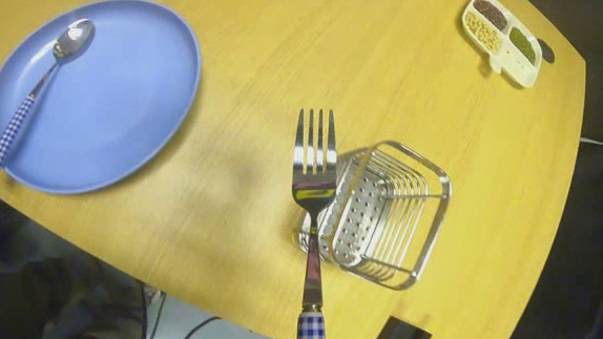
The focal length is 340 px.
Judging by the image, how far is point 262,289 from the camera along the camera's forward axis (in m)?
0.30

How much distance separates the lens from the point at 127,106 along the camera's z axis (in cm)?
27.7

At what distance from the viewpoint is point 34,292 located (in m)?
0.45

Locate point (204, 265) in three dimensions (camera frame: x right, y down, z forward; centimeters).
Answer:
(-8.7, 9.4, 28.5)

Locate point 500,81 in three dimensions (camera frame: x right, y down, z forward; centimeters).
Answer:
(27.1, -16.0, 41.6)

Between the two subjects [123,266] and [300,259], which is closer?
[123,266]

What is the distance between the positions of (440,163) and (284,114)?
18.2 cm

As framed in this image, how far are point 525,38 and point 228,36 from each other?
447mm

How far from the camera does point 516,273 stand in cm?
38.5

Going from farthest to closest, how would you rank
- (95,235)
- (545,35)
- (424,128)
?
(545,35) > (424,128) > (95,235)

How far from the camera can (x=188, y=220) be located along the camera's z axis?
0.942ft

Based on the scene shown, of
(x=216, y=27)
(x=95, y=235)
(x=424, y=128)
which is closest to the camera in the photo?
(x=95, y=235)

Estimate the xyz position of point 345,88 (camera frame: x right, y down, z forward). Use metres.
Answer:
(0.043, -0.097, 0.345)

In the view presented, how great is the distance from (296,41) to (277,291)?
288mm

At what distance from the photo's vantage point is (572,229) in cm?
55.9

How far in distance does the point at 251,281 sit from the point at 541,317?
598 mm

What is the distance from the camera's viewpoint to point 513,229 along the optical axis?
390mm

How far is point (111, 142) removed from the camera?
0.879 ft

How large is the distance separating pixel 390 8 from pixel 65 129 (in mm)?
385

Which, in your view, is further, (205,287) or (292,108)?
(292,108)

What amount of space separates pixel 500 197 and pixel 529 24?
0.40m

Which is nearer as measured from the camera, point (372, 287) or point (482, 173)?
point (372, 287)

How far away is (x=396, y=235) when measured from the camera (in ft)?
1.09
